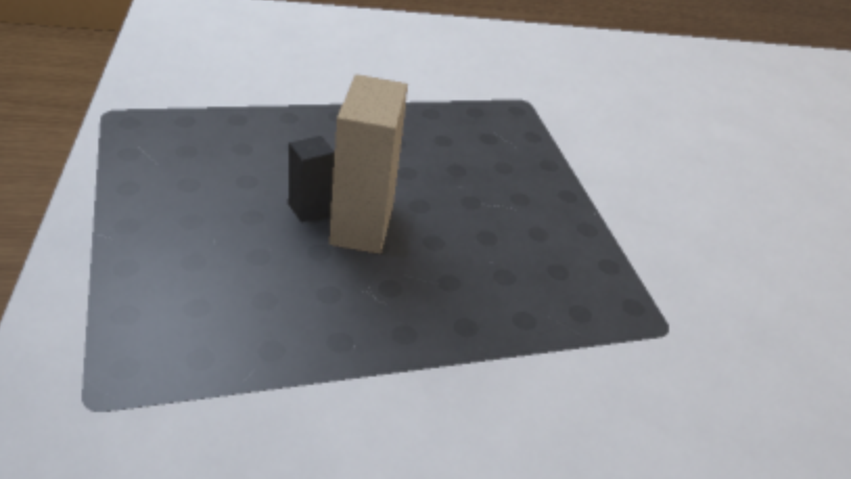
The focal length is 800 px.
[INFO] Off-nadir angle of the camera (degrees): 49 degrees
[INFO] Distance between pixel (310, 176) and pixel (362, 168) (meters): 0.063 metres
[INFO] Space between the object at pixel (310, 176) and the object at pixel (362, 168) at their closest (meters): 0.006 metres
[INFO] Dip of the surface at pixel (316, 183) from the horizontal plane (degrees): 90 degrees
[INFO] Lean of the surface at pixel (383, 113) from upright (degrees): 89 degrees
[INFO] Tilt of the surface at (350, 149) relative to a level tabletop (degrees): 90 degrees
